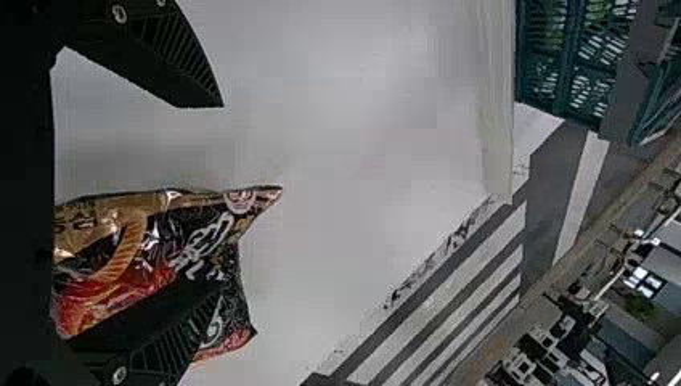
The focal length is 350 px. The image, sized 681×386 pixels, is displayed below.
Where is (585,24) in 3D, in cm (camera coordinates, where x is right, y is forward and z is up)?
(24.5, 35.3, 17.0)

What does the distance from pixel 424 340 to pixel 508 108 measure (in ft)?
12.055

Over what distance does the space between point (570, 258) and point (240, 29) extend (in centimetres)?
689.8

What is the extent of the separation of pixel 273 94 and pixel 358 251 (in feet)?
0.890

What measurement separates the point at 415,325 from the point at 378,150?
123.96 inches

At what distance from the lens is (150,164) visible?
25.9 cm

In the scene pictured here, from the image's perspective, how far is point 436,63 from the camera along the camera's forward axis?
14.86 inches

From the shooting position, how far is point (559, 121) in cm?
66.6

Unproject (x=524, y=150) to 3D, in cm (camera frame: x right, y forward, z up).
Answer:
(33.0, 64.3, 7.6)

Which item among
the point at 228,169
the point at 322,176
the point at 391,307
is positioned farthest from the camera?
the point at 391,307

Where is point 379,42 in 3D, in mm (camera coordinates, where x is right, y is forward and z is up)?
(31, 321, 138)

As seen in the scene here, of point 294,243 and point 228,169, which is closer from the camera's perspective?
point 228,169

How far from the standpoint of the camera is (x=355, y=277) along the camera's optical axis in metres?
0.521

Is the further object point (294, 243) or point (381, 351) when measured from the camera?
point (381, 351)

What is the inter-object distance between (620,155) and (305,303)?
17.369ft

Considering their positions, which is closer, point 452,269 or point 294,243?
point 294,243

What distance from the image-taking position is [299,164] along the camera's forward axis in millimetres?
342

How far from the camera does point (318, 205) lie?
389 millimetres

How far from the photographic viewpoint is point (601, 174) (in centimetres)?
433.6

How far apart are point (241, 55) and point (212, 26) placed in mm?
27

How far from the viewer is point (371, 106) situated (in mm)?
356

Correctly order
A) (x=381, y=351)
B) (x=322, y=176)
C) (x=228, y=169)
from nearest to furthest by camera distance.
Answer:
(x=228, y=169) → (x=322, y=176) → (x=381, y=351)

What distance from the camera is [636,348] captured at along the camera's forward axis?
36.741ft
